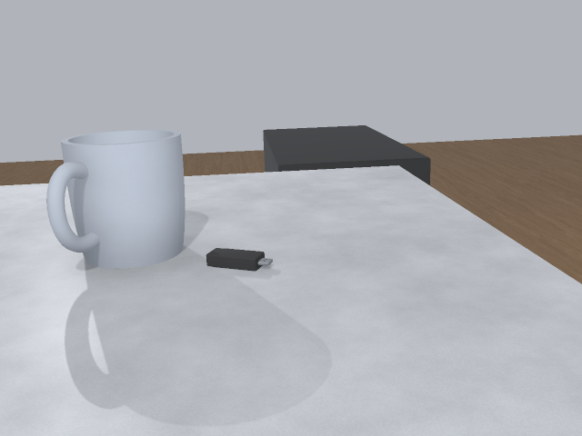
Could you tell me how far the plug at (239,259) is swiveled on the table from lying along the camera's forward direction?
~70 deg
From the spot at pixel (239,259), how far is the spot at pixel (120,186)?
~8.6 centimeters
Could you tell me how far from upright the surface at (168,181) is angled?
~1 deg
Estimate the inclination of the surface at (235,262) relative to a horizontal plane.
~89 deg
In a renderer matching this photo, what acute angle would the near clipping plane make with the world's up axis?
~15 deg
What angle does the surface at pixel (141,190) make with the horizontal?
~89 deg
